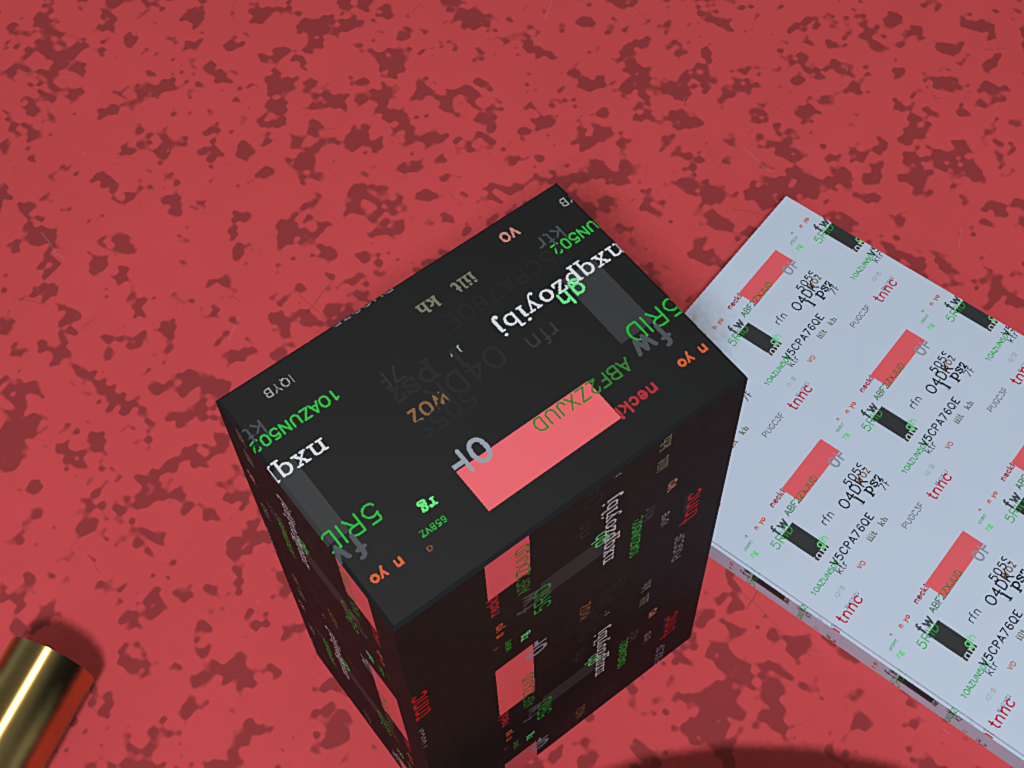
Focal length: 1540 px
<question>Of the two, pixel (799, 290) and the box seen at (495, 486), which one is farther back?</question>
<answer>Pixel (799, 290)</answer>
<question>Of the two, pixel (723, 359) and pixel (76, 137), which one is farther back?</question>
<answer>Pixel (76, 137)</answer>
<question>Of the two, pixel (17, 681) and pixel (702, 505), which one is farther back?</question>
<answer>Pixel (17, 681)</answer>
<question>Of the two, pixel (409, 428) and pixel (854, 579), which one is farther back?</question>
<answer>Pixel (854, 579)</answer>
